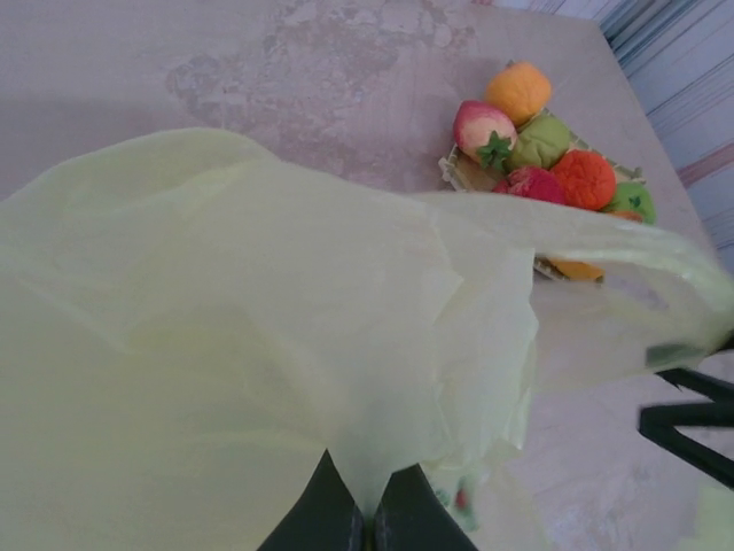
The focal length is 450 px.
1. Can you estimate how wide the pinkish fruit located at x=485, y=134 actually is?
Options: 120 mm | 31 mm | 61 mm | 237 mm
61 mm
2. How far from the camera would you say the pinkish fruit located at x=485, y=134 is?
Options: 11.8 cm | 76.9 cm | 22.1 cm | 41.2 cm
41.2 cm
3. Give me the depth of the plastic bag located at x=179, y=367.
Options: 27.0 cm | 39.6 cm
27.0 cm
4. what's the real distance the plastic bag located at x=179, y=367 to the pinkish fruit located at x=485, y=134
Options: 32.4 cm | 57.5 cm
32.4 cm
